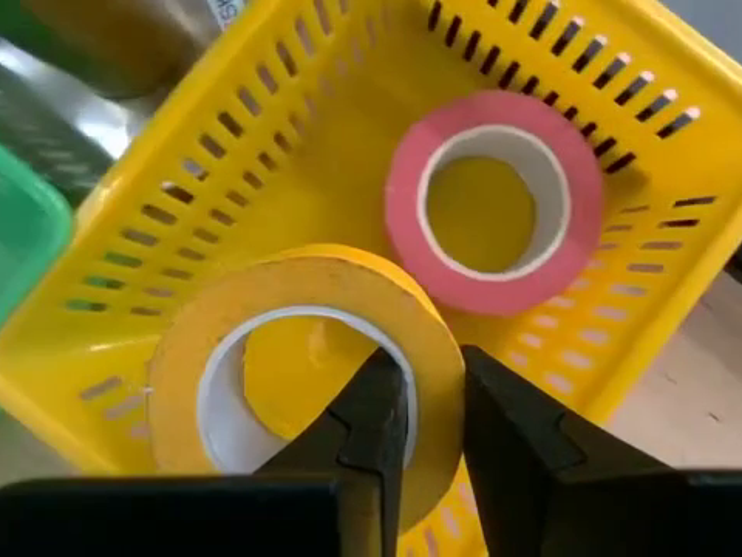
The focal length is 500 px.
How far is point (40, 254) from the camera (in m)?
0.102
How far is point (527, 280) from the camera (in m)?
0.131
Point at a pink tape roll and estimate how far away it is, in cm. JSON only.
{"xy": [500, 126], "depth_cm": 13.2}
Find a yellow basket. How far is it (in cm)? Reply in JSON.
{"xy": [246, 178], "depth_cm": 14.4}
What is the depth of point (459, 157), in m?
0.153
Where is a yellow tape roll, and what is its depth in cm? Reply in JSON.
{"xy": [322, 280], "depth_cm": 8.7}
